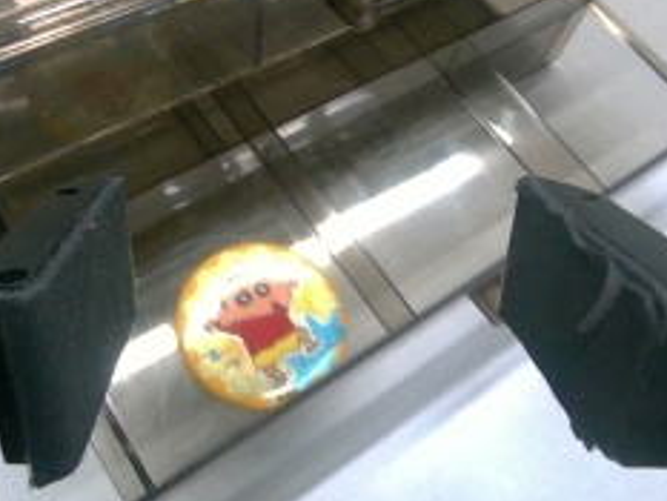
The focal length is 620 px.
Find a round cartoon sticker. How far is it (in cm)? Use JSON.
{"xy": [259, 310], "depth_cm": 15.7}
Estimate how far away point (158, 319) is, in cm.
19.7
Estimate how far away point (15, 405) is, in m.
0.08
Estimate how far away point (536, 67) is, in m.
0.26
